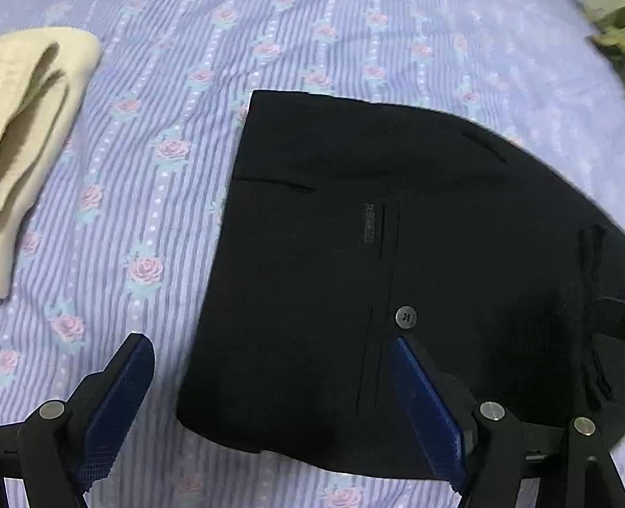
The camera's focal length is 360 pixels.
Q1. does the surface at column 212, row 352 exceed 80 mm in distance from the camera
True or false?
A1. True

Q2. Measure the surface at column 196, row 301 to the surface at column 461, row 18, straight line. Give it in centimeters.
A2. 46.8 cm

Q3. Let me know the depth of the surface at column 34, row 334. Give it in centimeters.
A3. 17.7 cm

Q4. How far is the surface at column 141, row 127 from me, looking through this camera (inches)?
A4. 9.0 in

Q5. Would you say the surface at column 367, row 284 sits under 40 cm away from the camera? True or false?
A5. True

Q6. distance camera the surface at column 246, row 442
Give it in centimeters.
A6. 17.7 cm

